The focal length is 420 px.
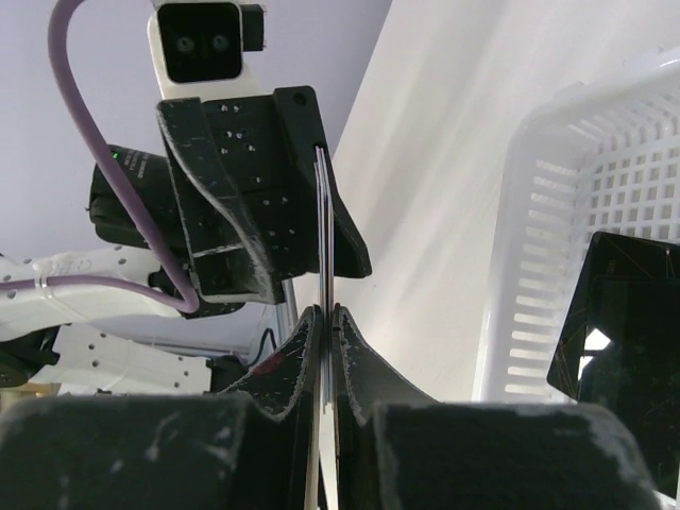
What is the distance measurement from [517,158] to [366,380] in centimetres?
18.9

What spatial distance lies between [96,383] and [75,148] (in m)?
0.387

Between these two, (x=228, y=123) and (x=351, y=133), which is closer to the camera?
(x=228, y=123)

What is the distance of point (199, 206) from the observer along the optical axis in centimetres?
18.8

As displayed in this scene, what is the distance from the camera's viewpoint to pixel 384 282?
0.437 m

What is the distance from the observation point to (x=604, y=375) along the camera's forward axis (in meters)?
0.195

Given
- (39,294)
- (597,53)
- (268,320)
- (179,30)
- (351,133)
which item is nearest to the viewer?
(179,30)

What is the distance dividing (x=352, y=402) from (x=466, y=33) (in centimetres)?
39.3

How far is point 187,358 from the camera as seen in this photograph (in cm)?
55.0

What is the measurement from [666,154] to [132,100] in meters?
0.662

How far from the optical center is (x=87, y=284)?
343 mm

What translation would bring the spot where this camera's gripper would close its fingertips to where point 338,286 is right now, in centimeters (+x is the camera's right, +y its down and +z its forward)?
(0.2, 1.7, 40.8)

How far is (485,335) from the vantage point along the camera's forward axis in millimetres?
225

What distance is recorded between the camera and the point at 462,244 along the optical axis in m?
0.324

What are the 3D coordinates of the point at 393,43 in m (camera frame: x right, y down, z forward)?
(0.068, -0.273, 0.524)

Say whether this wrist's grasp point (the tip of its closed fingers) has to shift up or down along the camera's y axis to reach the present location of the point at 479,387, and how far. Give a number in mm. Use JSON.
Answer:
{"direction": "down", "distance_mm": 49}

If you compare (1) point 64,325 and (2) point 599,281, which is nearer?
(2) point 599,281

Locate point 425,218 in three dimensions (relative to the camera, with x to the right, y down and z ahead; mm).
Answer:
(79, -37, 383)

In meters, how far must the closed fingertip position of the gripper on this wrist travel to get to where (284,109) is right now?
0.111

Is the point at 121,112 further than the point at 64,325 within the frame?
Yes

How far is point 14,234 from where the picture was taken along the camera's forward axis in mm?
711

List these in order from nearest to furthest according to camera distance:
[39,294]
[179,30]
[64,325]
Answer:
[179,30] → [39,294] → [64,325]

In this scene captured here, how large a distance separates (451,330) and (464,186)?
0.116 m

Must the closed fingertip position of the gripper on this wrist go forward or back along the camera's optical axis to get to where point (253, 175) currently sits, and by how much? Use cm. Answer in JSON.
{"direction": "forward", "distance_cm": 4.6}

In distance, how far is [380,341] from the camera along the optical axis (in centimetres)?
41.9

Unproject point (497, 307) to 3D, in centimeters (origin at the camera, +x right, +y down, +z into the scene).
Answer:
(8.5, 2.6, 22.3)

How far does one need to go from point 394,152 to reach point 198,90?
11.43 inches
